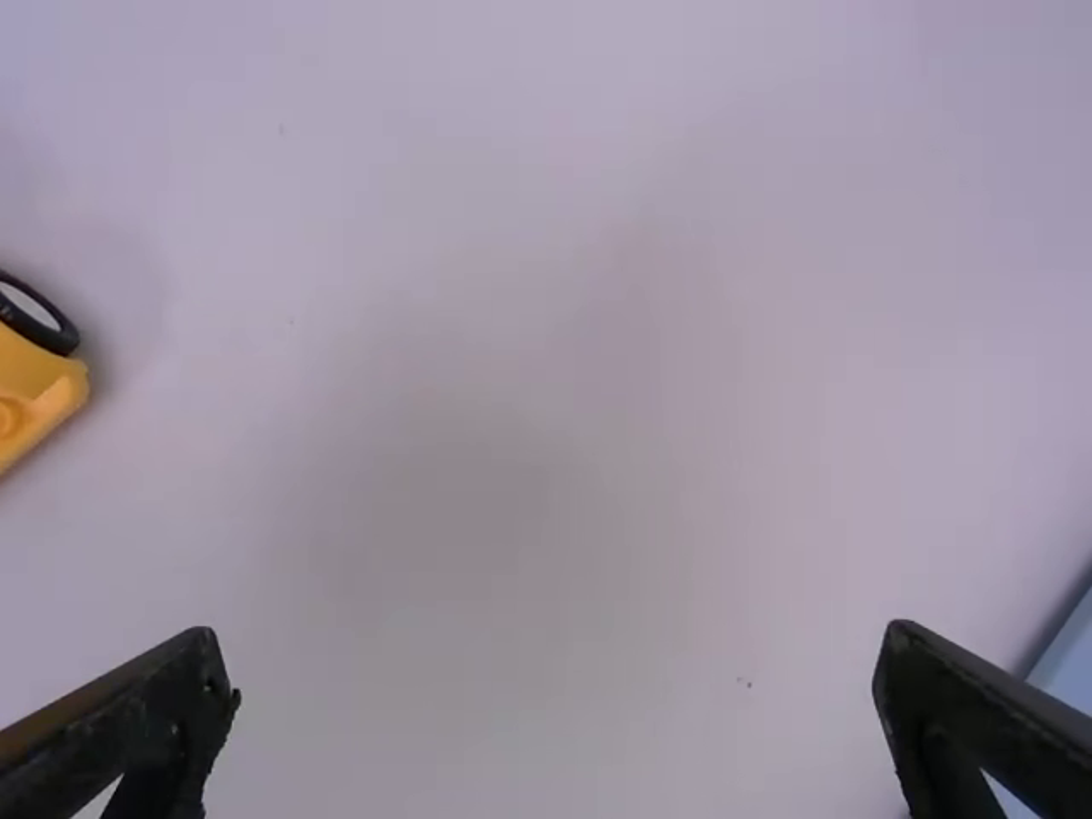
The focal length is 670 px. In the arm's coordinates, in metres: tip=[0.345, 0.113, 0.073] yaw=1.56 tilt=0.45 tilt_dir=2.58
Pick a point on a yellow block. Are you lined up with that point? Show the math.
Yellow block: at (43, 384)
Going straight down, the gripper lands at: (463, 507)
Gap right in the image: about -0.099 m
Gap up in the image: about 0.040 m
Image right, in the arm's axes = (cos(yaw), sin(yaw)) = (cos(1.56), sin(1.56)) = (0.011, 1.000)
Image up, in the arm's axes = (-sin(yaw), cos(yaw)) = (-1.000, 0.011)
Move = gap right * image right + gap up * image up = -0.099 * (0.011, 1.000) + 0.040 * (-1.000, 0.011) = (-0.041, -0.099) m
Target = tip + move = (0.345, 0.113) + (-0.041, -0.099) = (0.304, 0.014) m
Length of the move = sqrt((-0.041)^2 + (-0.099)^2) = 0.107 m
Lined up (within 0.02 m)? 0.107 >= 0.02, so no
